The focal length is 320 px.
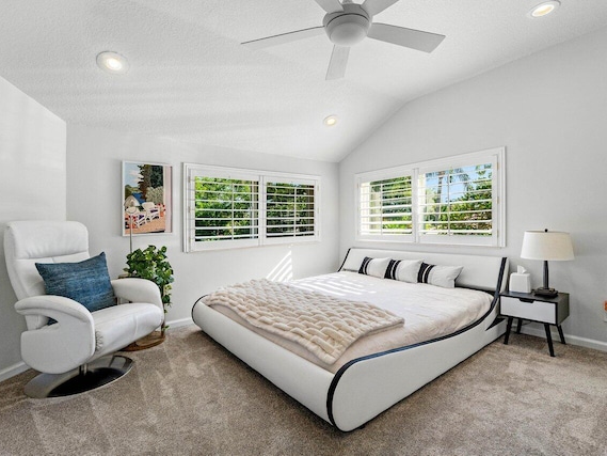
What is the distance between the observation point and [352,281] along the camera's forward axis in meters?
3.89

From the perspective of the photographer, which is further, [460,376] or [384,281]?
[384,281]

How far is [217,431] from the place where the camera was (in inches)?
70.6

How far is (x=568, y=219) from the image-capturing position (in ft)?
9.60

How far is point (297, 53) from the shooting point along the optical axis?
306cm

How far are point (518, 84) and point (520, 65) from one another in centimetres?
20

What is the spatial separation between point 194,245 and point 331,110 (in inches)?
93.5

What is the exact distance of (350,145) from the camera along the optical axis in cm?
496

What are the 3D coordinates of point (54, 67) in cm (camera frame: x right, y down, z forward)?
(-200, -130, 267)

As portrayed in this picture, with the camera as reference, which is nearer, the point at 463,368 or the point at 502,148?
the point at 463,368

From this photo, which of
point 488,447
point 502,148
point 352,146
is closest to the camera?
point 488,447

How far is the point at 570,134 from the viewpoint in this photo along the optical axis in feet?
9.54

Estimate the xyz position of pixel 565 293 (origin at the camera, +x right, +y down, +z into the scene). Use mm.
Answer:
(2500, 619, 2938)

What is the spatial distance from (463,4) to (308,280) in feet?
10.1

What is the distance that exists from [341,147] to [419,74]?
1638 mm

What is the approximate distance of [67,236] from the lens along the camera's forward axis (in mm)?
2824

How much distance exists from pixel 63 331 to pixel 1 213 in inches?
47.9

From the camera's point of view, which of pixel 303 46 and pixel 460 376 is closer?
pixel 460 376

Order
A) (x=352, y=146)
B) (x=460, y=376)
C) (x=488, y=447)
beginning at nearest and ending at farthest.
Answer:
(x=488, y=447) < (x=460, y=376) < (x=352, y=146)

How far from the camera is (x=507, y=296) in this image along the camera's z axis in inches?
116

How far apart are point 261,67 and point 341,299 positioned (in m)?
2.36

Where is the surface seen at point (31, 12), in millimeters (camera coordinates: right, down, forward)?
(-1855, -1474, 2267)

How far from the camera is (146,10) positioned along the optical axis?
2433 millimetres
